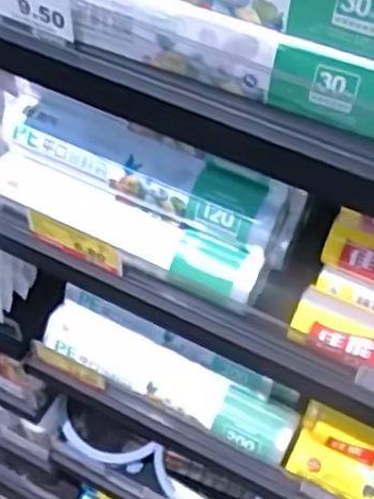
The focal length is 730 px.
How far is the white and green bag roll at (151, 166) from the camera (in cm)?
61.0
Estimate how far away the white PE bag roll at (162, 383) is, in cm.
80.4
